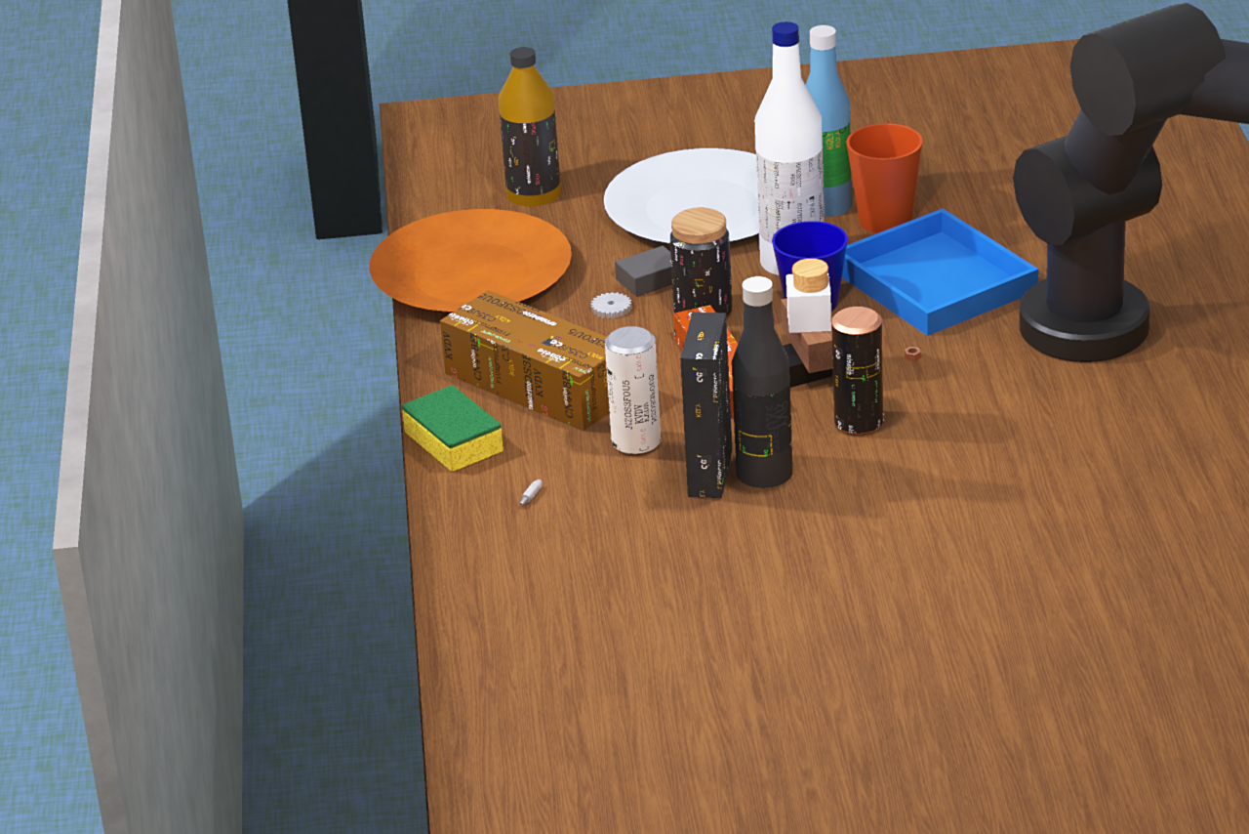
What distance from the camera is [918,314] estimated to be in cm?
375.1

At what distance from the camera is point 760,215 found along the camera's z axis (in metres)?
3.861

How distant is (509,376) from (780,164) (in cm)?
41.0

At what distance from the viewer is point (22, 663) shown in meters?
4.379

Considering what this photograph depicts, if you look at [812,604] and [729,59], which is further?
[729,59]

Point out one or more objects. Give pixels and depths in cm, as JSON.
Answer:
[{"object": "gear", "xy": [611, 306], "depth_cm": 382.7}, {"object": "jar", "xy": [701, 261], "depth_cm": 374.4}]

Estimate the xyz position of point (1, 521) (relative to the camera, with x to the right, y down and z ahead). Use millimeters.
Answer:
(-869, 146, 4661)

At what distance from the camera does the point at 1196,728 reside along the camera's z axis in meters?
3.137

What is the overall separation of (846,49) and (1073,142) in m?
2.200

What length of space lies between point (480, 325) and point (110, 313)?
0.664 meters

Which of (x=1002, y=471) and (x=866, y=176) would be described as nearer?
(x=1002, y=471)

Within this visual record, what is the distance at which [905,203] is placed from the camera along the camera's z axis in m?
3.927

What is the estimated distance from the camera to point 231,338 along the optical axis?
5043 millimetres

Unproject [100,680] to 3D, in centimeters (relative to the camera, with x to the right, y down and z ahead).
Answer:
(-43.0, 21.6, 274.4)

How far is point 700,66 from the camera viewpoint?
5.712 m

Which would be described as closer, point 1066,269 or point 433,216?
point 1066,269

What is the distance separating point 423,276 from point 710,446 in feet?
1.921

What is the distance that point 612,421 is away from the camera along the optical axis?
3569mm
